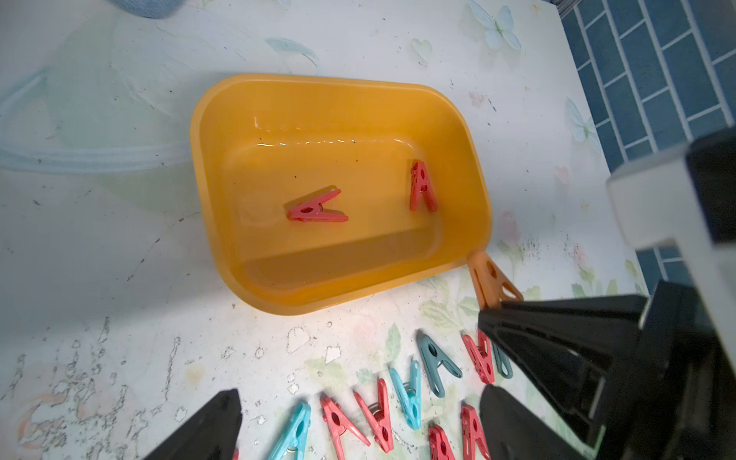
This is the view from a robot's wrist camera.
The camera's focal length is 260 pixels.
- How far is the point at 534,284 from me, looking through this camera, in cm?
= 35.8
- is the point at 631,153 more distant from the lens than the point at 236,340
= Yes.
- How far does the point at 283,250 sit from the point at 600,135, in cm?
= 67.9
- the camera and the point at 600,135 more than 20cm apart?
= Yes.
